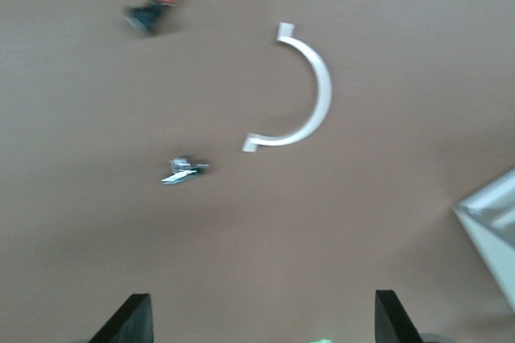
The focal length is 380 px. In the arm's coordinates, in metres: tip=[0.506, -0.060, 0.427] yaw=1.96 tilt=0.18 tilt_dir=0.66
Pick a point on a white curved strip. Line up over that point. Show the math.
White curved strip: at (284, 31)
Spot straight below the gripper: (268, 124)
Error right in the image ≈ 0.027 m
Error up in the image ≈ 0.135 m
Image right, in the arm's axes = (cos(yaw), sin(yaw)) = (cos(1.96), sin(1.96)) = (-0.379, 0.925)
Image up, in the arm's axes = (-sin(yaw), cos(yaw)) = (-0.925, -0.379)
Move = error right · image right + error up · image up = 0.027 · (-0.379, 0.925) + 0.135 · (-0.925, -0.379) = (-0.135, -0.026) m
New position = tip + move = (0.506, -0.060) + (-0.135, -0.026) = (0.371, -0.086) m
Distance to move = √((-0.135)² + (-0.026)²) = 0.137 m
Already lined up (within 0.02 m)? 0.137 ≥ 0.02, so no
